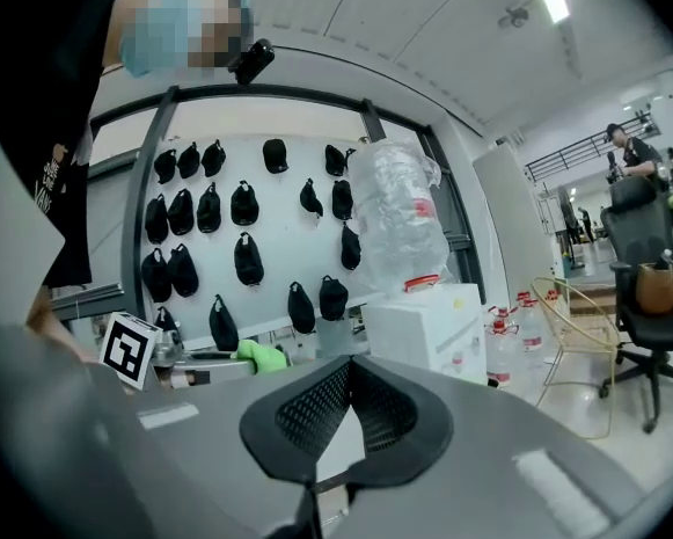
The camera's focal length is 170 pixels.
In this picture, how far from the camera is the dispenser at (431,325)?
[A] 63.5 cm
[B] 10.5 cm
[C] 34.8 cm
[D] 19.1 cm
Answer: [C]
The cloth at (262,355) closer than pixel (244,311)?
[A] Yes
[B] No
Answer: [A]
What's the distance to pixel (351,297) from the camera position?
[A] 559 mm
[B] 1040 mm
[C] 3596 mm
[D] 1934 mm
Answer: [B]
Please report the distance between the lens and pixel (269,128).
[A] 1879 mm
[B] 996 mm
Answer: [B]
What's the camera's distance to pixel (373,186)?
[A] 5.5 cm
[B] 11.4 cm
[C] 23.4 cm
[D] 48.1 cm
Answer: [D]
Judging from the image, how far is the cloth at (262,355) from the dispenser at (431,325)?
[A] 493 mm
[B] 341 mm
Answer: [B]
